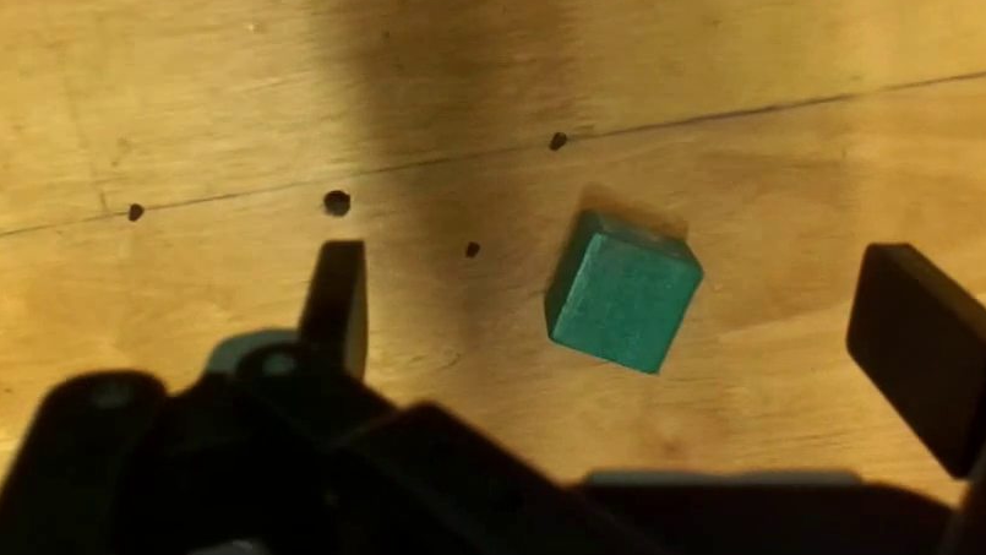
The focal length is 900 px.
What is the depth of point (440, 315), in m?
0.321
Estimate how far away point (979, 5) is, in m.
0.291
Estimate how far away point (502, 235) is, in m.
0.313
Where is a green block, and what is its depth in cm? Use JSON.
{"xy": [630, 271], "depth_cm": 29.1}
